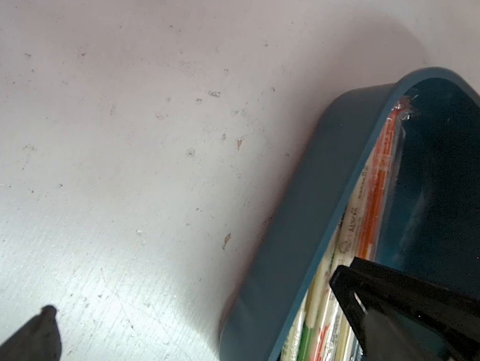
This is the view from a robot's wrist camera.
The dark teal storage box located at (457, 199): still ahead of the fingertips after they advance 7 cm in the direction they face?
yep
In this picture, the dark teal storage box located at (457, 199) is left of the gripper or right?
right
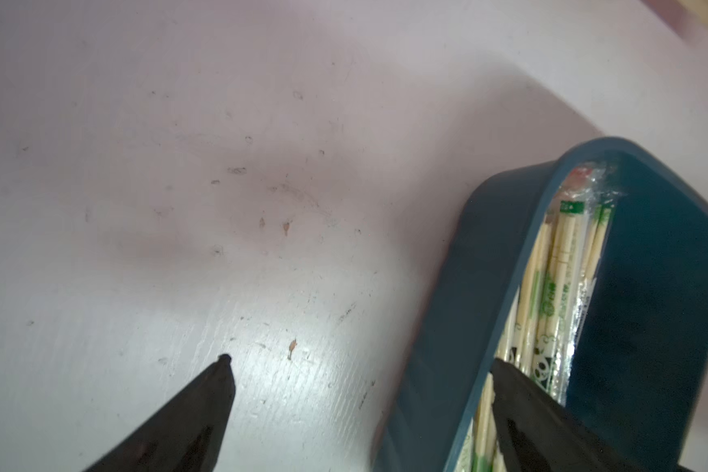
The dark teal storage box located at (662, 290): still ahead of the fingertips after they advance 20 cm in the direction they face?
nope
In this picture, the dark teal storage box located at (662, 290) is left of the gripper or right?
right
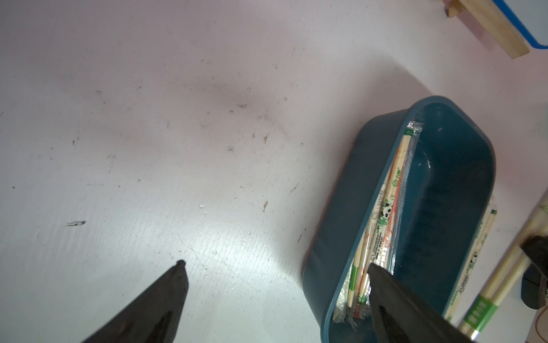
The dark teal storage box located at (451, 173): still ahead of the fingertips after they advance 8 cm in the direction they face?
yep
In this picture, the dark teal storage box located at (451, 173) is left of the gripper or right?
right
